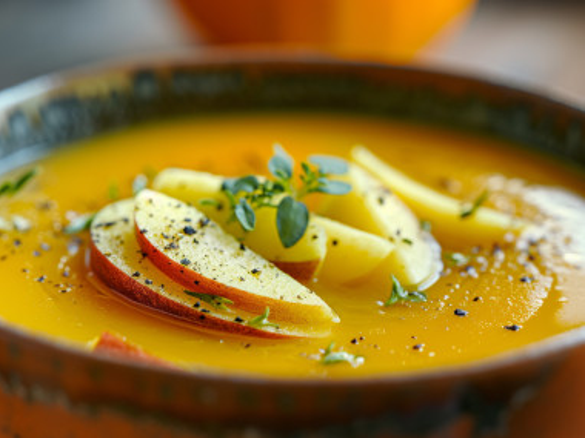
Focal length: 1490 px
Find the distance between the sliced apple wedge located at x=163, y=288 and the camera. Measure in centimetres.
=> That's 29.3 cm.
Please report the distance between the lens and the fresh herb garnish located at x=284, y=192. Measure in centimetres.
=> Looks like 30.8 cm.
